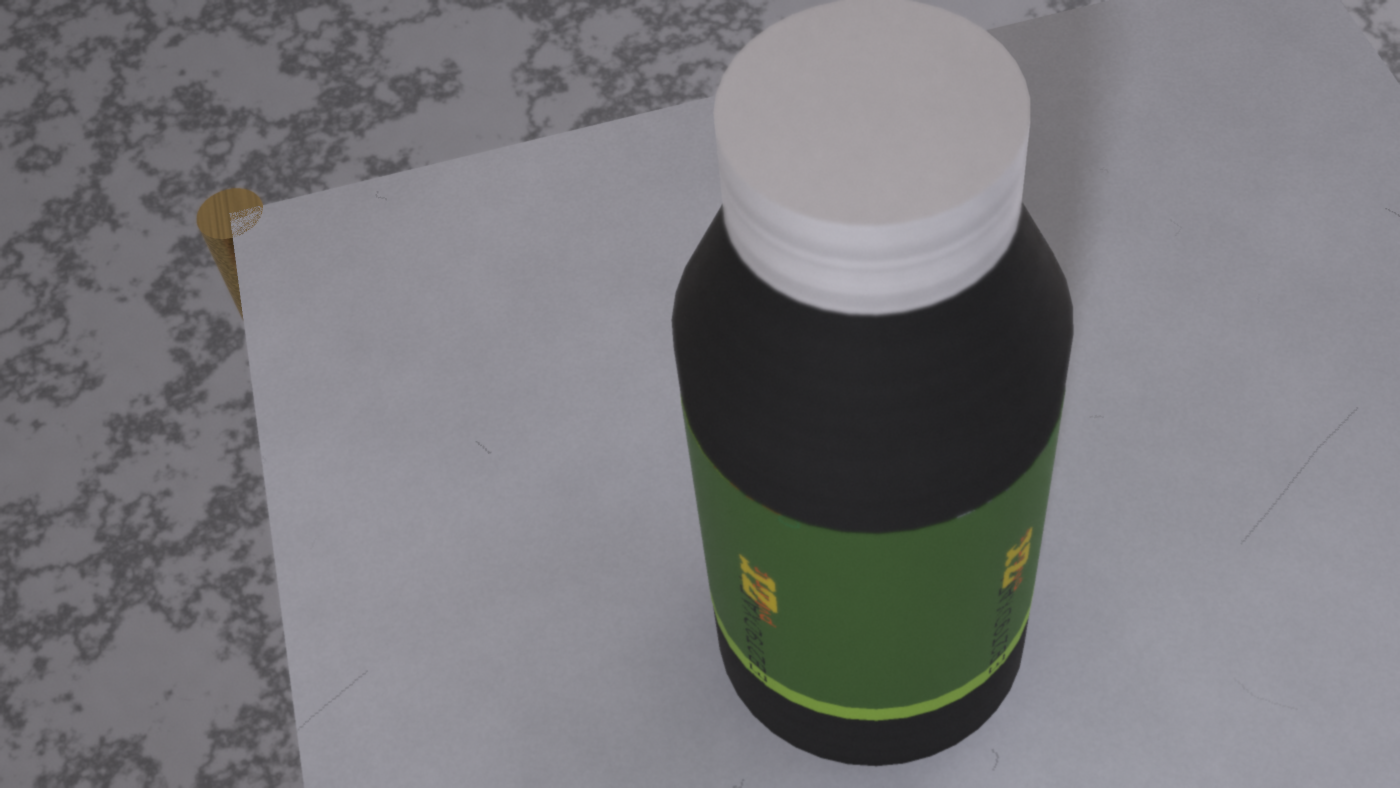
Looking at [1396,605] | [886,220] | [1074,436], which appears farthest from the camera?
[1074,436]

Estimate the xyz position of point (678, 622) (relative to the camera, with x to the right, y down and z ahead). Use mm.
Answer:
(-3, 33, 253)

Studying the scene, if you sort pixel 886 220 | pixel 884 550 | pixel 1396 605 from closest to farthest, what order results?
pixel 886 220 → pixel 884 550 → pixel 1396 605

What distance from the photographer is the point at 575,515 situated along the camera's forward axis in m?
0.265

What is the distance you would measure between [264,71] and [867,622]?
214.3cm

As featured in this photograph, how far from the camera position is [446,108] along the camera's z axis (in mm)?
2157

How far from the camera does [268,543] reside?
1.809 metres

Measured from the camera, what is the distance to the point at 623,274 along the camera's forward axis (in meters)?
0.292

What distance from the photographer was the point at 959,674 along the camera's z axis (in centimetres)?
22.1

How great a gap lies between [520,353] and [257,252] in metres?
0.053

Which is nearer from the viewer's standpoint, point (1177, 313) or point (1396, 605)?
point (1396, 605)

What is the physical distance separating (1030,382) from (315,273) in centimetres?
15.5

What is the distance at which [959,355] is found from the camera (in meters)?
0.173

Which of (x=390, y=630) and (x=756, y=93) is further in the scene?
(x=390, y=630)

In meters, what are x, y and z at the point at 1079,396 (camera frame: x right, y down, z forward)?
(0.059, 0.000, 0.271)

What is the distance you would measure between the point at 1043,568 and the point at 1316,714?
1.65 inches

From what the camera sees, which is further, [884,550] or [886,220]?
[884,550]

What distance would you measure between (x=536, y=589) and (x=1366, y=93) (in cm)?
16.8

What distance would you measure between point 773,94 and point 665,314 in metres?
0.120

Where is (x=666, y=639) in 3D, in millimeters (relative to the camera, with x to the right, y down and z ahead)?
(-5, 36, 252)

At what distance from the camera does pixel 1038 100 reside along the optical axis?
0.308 m

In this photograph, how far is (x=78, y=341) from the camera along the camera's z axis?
198.7 centimetres

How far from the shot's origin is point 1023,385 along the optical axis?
180mm
